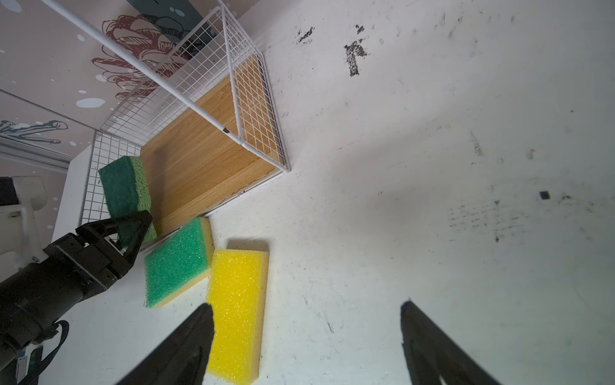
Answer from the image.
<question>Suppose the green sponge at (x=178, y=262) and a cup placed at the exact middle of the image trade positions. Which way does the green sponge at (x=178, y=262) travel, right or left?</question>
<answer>right</answer>
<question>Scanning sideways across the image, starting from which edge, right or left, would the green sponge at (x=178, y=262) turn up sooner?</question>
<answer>left</answer>
